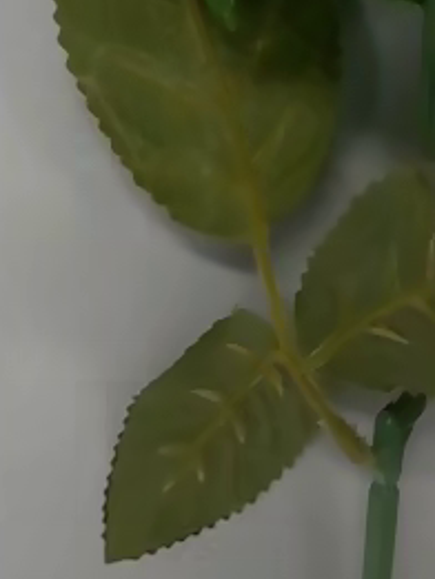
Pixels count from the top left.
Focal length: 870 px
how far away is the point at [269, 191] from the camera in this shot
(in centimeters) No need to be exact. Around 14 centimetres
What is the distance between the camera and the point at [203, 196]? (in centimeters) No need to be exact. Around 14 centimetres
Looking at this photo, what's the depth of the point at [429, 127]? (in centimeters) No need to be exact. Around 13 centimetres
